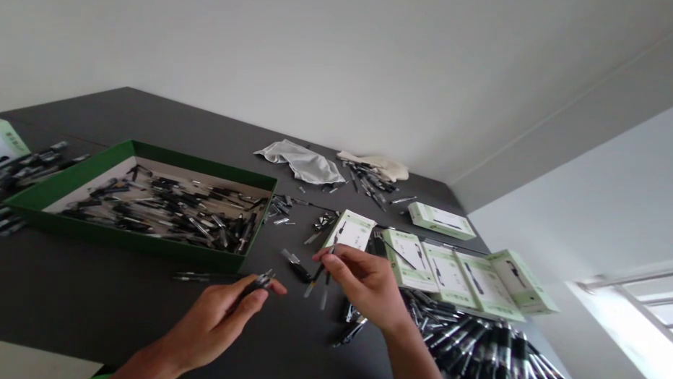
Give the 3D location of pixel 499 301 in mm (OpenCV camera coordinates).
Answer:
(293, 273, 456)

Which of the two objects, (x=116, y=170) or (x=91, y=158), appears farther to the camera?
(x=116, y=170)

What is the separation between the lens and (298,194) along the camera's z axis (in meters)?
0.532

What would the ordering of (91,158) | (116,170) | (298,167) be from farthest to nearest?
(298,167)
(116,170)
(91,158)

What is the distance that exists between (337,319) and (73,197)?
18.63 inches

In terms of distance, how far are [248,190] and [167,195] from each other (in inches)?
6.26

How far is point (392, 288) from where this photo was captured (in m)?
0.248

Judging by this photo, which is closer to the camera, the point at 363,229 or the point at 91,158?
the point at 91,158

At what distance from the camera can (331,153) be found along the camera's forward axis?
0.802m

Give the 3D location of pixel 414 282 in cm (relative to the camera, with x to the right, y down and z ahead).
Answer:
(13.7, 21.9, 41.8)

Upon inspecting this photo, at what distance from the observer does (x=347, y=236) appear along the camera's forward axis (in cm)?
44.5

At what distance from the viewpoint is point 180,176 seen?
0.423 metres

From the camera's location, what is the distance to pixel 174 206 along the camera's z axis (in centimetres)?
35.0

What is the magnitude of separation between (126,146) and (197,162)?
0.133 metres

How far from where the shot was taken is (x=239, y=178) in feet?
1.336

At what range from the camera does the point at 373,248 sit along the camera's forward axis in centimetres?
48.7

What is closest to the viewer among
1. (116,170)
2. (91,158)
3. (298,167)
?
(91,158)

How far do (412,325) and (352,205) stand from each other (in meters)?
0.367

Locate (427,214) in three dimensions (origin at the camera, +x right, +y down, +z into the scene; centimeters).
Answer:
(22.1, 8.6, 61.5)

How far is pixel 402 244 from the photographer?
0.496 metres

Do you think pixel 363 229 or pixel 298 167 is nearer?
pixel 363 229

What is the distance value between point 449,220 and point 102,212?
29.45 inches

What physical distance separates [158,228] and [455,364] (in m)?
0.513
